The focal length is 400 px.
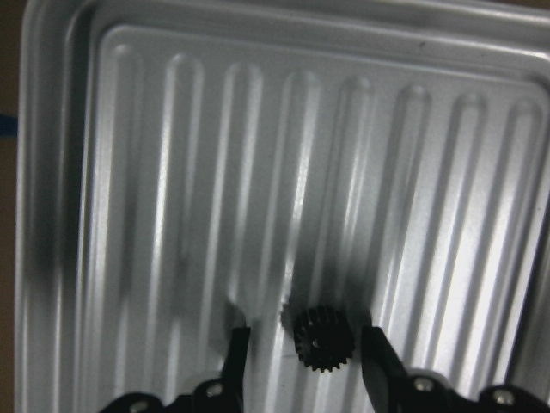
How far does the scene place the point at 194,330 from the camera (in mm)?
155

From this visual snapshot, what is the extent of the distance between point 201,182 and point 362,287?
7.2 cm

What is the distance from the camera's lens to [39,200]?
0.140m

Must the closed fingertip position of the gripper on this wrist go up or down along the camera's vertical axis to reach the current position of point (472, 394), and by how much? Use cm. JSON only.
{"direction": "down", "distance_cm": 1.9}

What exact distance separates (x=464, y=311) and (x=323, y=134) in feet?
0.288

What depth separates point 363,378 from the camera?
15.7 centimetres

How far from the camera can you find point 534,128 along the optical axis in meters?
0.144

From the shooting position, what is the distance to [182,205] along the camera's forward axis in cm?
14.6

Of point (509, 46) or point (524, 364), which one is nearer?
point (509, 46)

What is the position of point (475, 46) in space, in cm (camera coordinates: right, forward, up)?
(6.9, 13.8, 5.6)

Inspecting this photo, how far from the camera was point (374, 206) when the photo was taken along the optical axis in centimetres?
14.8

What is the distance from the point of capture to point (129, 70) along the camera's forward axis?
13.8cm

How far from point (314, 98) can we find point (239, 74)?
2.7cm

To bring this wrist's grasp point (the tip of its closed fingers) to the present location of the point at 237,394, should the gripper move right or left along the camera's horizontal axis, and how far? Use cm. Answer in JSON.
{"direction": "left", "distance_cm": 2.3}

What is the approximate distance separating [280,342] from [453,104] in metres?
0.109

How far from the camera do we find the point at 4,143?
14.3 centimetres

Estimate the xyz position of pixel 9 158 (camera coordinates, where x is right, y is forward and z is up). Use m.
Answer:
(-0.097, 0.144, 0.017)

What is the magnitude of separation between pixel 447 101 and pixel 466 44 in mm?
20

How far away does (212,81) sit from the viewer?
0.139m

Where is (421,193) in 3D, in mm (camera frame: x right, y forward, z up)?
(53, 147, 5)

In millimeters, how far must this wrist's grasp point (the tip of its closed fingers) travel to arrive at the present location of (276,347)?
13

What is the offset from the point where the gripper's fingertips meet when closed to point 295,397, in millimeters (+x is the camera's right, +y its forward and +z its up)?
(-4, 0, -19)

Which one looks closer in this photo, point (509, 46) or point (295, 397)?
point (509, 46)

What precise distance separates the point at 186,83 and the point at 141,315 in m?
0.088
